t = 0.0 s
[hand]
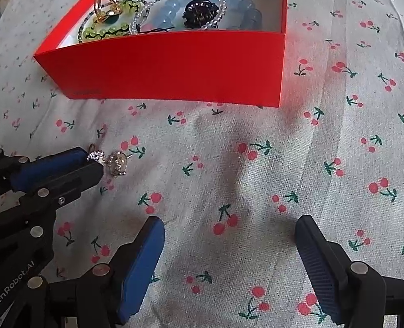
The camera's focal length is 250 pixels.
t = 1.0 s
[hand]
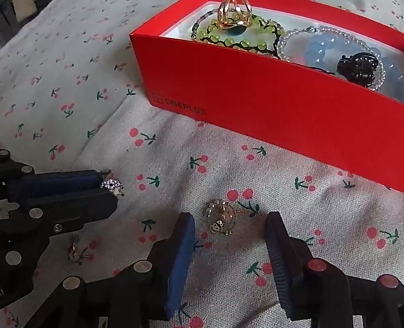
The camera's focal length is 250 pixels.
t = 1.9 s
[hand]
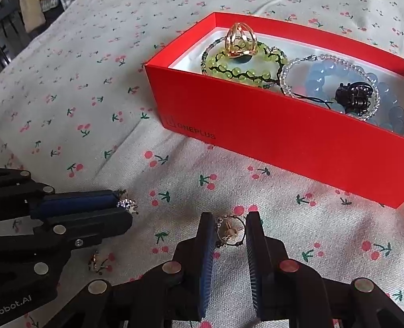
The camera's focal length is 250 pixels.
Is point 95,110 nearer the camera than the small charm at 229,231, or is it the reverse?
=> the small charm at 229,231
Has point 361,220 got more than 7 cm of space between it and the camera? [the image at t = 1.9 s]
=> yes
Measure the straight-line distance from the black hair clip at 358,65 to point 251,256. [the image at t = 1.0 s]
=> 11.4 cm
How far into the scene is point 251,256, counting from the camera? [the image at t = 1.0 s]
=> 10.9 cm
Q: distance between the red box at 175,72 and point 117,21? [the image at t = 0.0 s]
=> 8.1 cm
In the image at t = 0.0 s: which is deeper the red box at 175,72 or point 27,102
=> point 27,102
